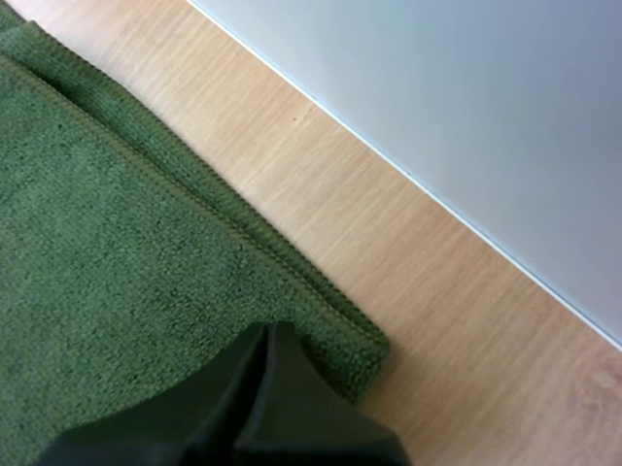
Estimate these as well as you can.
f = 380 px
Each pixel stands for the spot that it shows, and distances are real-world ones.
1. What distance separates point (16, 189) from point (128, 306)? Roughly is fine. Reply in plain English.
The real-world distance between point (16, 189) and point (128, 306) is approximately 71 mm.
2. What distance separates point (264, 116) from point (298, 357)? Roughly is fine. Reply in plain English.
The real-world distance between point (264, 116) and point (298, 357) is approximately 94 mm.
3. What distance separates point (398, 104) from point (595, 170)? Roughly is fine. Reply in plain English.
The real-world distance between point (398, 104) and point (595, 170) is approximately 67 mm.
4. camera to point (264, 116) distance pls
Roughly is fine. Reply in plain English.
Point (264, 116) appears at a camera distance of 145 mm.
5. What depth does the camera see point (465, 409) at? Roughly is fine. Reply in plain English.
Looking through the camera, point (465, 409) is about 109 mm away.
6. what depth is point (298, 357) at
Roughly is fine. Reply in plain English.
Point (298, 357) appears at a camera distance of 92 mm.
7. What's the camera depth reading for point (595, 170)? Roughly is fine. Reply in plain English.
From the viewpoint of this photo, point (595, 170) is 118 mm away.
